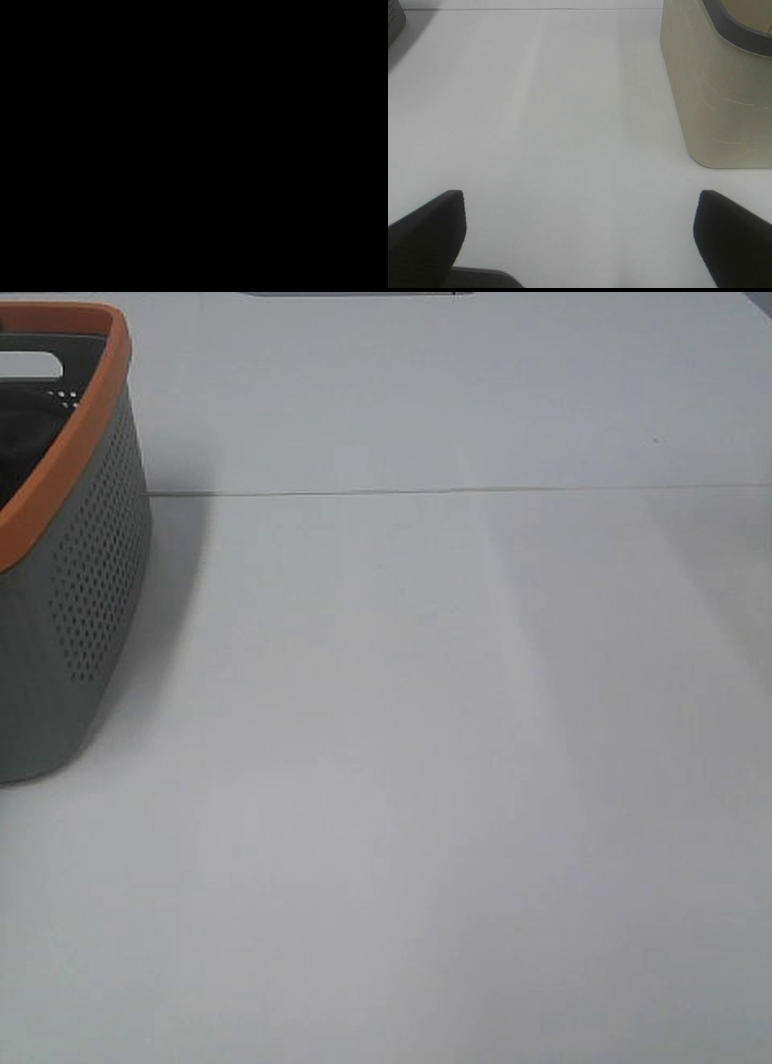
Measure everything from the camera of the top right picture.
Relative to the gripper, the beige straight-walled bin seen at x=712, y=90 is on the right.
